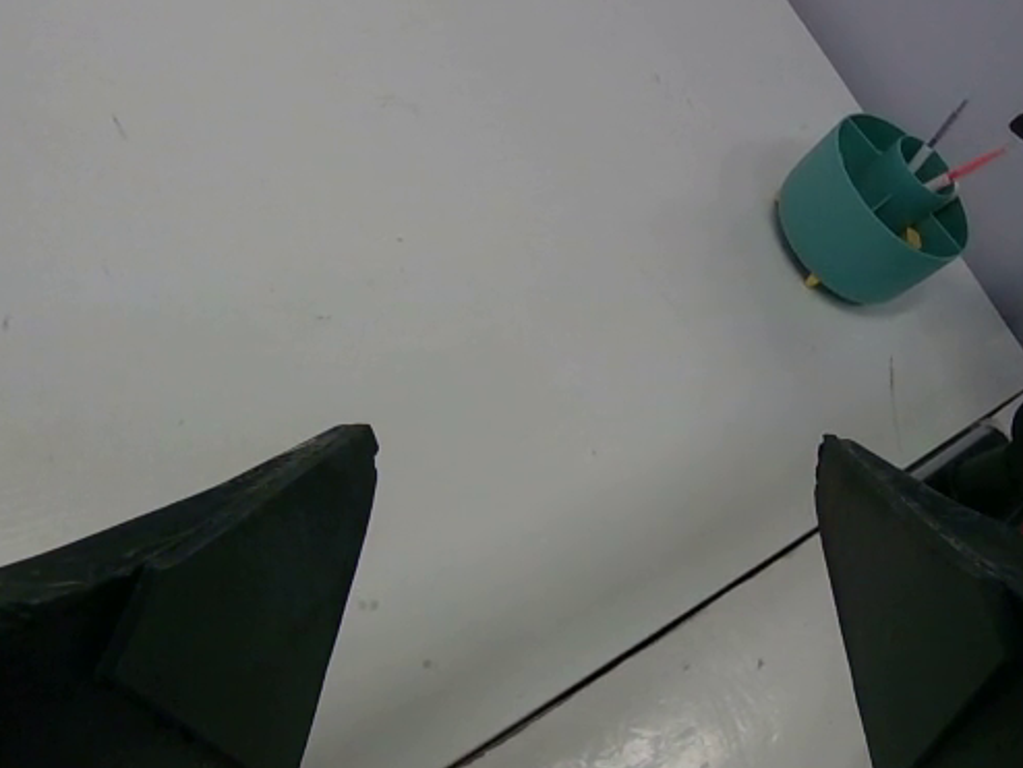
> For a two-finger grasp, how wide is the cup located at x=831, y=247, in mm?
150 millimeters
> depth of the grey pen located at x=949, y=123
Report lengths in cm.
87 centimeters
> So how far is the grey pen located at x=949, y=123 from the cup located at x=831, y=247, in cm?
33 centimeters
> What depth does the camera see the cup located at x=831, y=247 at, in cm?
65 centimeters
